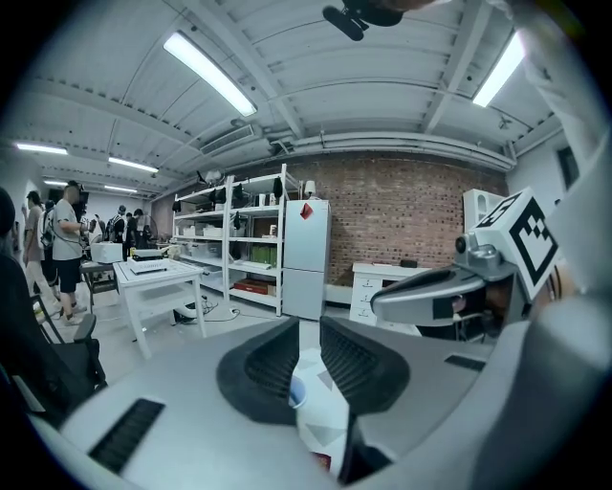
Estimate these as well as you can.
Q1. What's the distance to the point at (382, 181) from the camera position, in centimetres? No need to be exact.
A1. Approx. 192 centimetres

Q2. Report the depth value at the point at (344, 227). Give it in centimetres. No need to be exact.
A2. Approx. 213 centimetres

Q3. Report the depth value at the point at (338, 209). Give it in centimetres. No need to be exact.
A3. Approx. 215 centimetres

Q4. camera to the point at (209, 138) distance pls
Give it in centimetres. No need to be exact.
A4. Approx. 204 centimetres

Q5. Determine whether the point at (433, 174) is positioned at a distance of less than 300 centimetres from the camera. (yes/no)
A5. Yes

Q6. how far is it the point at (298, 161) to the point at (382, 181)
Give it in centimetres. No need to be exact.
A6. Approx. 144 centimetres

